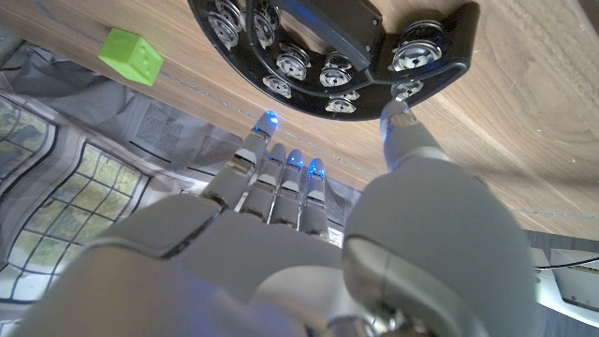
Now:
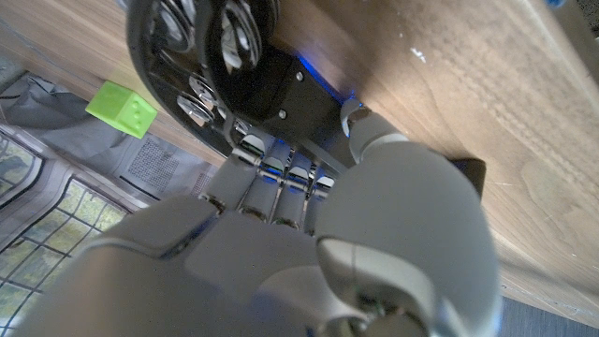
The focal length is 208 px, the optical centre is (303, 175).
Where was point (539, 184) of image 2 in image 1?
[502, 42]
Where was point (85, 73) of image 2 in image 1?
[90, 24]
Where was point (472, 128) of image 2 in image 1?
out of view
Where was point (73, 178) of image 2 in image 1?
[87, 143]
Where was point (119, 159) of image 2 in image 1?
[126, 125]
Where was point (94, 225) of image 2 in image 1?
[113, 186]
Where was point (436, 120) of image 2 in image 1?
out of view
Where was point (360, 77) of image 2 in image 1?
out of view
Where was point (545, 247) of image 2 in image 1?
[517, 130]
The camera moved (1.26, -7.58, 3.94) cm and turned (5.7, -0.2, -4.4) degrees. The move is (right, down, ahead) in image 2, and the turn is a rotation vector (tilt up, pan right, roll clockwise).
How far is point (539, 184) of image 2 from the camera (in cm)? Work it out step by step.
In image 1: (502, 42)
Lens distortion: small, but non-square pixels can throw off triangulation
Depth ~ 13.7 cm
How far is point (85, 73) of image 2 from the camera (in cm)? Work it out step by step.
In image 1: (90, 24)
Lens distortion: small, but non-square pixels can throw off triangulation
Depth ~ 34.5 cm
